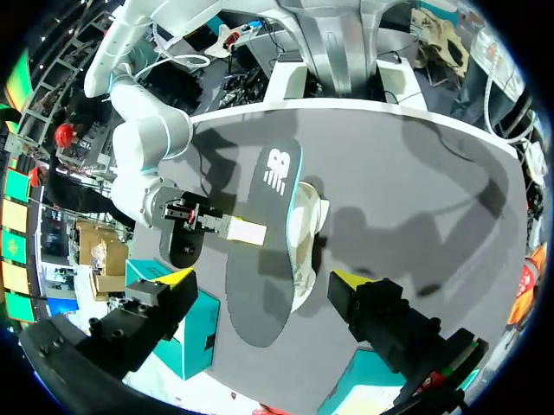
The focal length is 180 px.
The shoe seen at x=306, y=226 sits 318mm from the camera.
The insole seen at x=268, y=200 sits 212mm from the camera.
The point at x=402, y=177 sits 348mm from the camera.
The point at x=154, y=178 sits 268mm from the camera.
The point at x=320, y=84 sits 735mm from the camera.
The point at x=333, y=309 sits 354mm from the camera.
